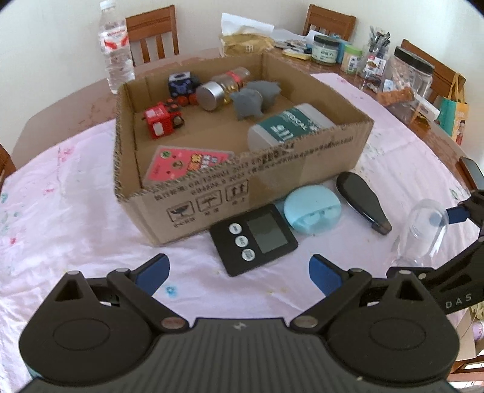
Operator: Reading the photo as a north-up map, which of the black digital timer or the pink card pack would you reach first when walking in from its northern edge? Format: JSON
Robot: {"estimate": "the pink card pack"}
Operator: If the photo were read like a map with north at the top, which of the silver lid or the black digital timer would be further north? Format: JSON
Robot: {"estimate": "the silver lid"}
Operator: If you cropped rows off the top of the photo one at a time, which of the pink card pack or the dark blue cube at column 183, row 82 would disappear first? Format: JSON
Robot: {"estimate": "the dark blue cube"}
